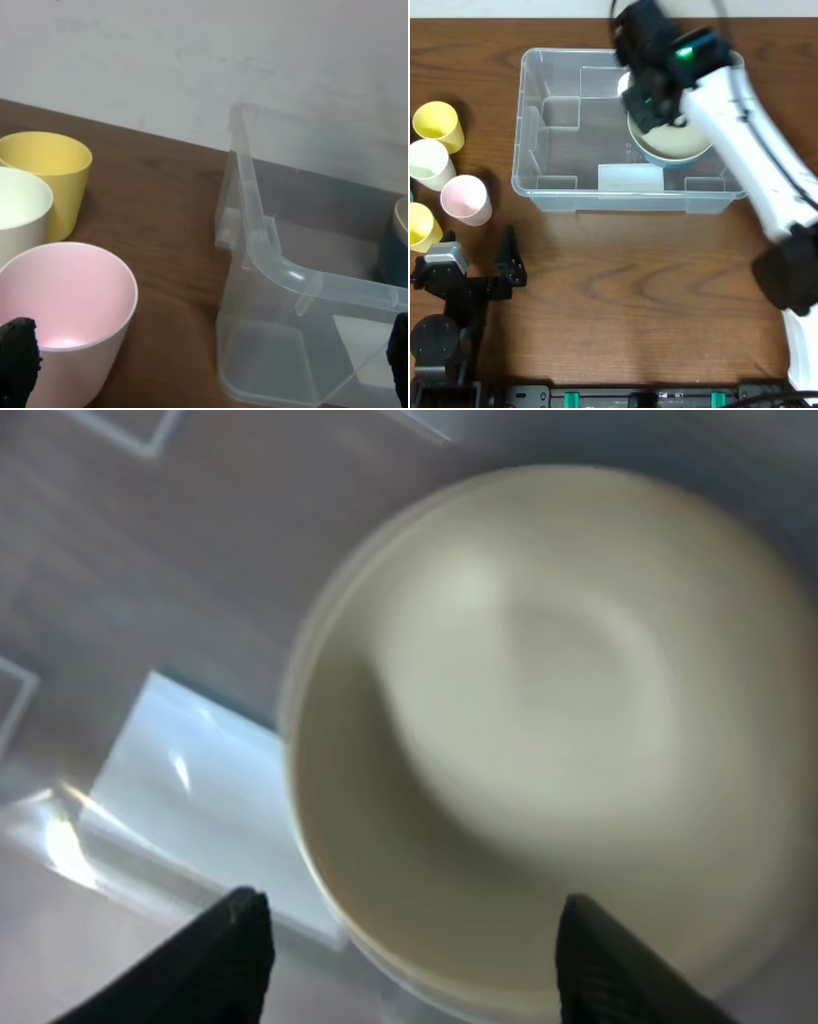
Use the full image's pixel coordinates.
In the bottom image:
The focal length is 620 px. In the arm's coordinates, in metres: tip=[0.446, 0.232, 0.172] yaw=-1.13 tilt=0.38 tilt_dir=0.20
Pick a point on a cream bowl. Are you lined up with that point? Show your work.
Cream bowl: pixel (566, 718)
Where the gripper would land: (376, 795)
Offset right in the picture ≈ 0.071 m
Offset up in the picture ≈ 0.025 m
Picture right, in the arm's axes = (cos(yaw), sin(yaw)) = (cos(-1.13), sin(-1.13)) = (0.427, -0.904)
Picture up, in the arm's axes = (-sin(yaw), cos(yaw)) = (0.904, 0.427)
Move = offset right × picture right + offset up × picture up = 0.071 × (0.427, -0.904) + 0.025 × (0.904, 0.427) = (0.053, -0.054) m
New position = tip + move = (0.446, 0.232) + (0.053, -0.054) = (0.499, 0.178) m
Length of the move = √(0.053² + (-0.054)²) = 0.076 m
Lined up (within 0.02 m)? 0.076 ≥ 0.02, so no
